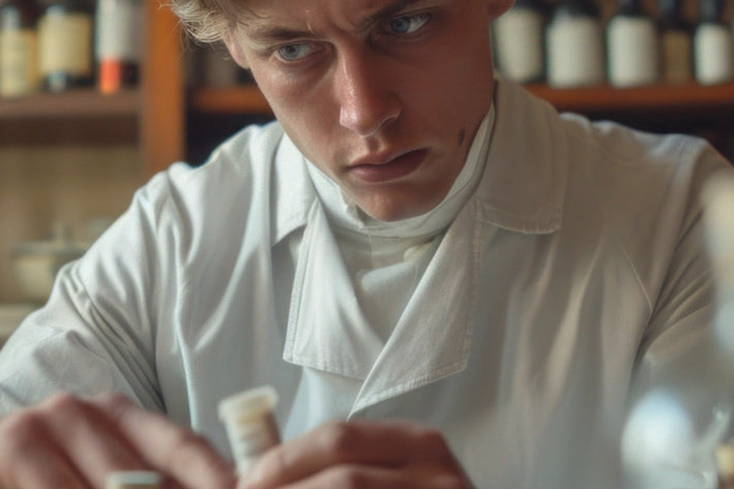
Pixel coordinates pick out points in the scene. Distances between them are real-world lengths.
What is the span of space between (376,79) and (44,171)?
148 cm

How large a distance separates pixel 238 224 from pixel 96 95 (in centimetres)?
91

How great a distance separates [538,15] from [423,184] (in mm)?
1210

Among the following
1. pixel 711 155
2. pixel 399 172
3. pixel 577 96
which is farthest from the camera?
pixel 577 96

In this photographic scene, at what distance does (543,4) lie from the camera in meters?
2.38

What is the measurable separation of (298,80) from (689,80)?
1309 mm

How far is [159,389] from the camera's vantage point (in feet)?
4.61

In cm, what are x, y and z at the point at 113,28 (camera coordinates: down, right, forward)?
(-36, -42, 227)

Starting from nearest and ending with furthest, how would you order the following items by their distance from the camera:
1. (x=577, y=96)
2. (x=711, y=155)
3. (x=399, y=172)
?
(x=399, y=172)
(x=711, y=155)
(x=577, y=96)

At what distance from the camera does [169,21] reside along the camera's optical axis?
7.32ft

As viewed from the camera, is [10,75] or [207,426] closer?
[207,426]

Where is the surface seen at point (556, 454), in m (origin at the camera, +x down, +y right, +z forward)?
(0.19, 0.17, 1.29)

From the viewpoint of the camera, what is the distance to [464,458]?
1.27m

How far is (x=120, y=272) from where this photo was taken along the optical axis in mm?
1386

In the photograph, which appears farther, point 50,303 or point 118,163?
point 118,163

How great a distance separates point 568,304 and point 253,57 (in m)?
0.39

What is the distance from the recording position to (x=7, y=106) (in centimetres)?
224

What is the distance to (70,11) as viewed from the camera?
2.29 metres

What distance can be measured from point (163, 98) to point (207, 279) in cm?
90

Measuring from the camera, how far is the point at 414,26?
3.76ft

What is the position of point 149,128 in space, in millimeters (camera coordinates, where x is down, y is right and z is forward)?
(-189, -354, 2214)

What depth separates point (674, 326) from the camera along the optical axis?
131 cm
